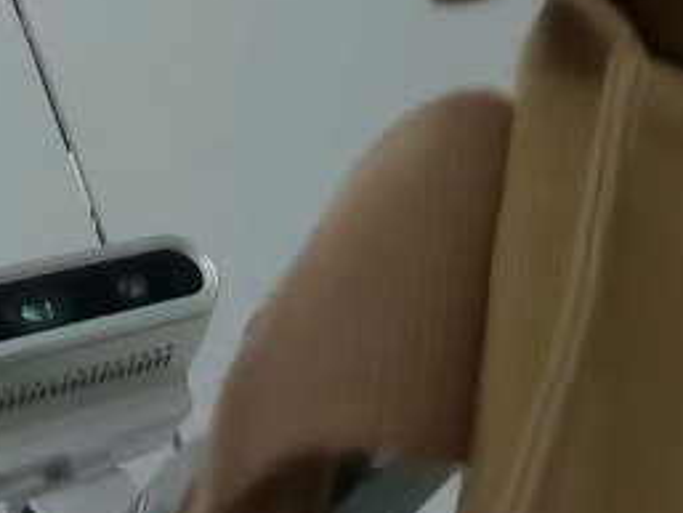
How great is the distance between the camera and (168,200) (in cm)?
82.8

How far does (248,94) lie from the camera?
84.1cm

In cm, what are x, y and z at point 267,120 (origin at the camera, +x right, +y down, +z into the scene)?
(-3.9, -7.1, 84.3)

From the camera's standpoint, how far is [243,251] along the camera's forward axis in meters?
0.84

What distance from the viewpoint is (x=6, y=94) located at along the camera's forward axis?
0.81m

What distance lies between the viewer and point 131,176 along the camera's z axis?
82.3cm

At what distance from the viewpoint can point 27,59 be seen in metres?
0.81

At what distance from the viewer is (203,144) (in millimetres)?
834

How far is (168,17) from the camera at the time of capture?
0.83 metres

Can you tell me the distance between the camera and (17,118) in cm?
80.7

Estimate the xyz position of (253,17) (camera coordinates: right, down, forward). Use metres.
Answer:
(-0.046, -0.126, 0.842)
